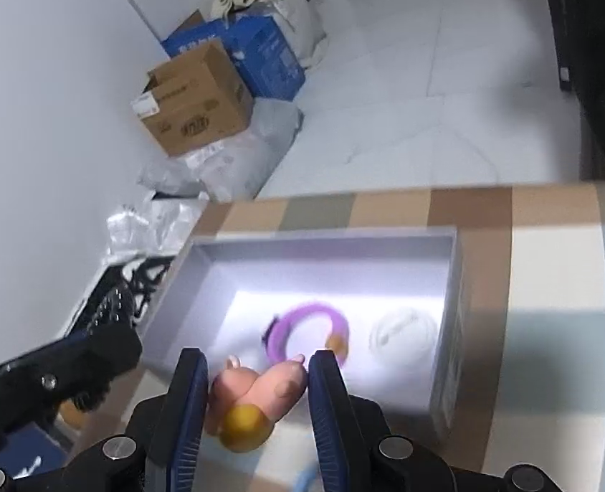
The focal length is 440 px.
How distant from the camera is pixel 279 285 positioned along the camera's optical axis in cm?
30.9

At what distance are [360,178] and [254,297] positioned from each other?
29.26 inches

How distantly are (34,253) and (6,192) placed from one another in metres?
0.167

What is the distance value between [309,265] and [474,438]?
0.473 ft

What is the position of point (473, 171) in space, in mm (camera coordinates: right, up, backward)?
(368, 159, -890)

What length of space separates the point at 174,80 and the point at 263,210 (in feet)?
2.669

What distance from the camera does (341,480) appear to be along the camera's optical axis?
7.4 centimetres

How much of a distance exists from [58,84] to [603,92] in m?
1.140

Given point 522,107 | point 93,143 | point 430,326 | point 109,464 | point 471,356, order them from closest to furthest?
point 109,464 < point 471,356 < point 430,326 < point 522,107 < point 93,143

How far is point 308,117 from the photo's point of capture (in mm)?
1293

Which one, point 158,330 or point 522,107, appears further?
point 522,107

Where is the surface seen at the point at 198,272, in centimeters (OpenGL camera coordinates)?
(-7.2, -1.8, -30.2)

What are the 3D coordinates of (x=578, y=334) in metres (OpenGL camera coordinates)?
(0.153, -0.048, -0.206)

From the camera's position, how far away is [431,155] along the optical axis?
97.4 centimetres

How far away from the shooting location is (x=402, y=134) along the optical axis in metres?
1.067

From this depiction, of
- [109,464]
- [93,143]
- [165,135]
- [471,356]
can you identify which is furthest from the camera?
[165,135]

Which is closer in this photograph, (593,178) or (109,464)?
(109,464)

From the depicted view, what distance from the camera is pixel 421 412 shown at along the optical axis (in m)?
0.164

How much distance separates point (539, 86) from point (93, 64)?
3.873 ft

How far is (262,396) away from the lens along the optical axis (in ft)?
0.371

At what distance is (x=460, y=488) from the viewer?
2.78 inches

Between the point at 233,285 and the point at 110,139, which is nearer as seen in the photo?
the point at 233,285

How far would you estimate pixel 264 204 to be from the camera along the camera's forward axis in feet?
1.306
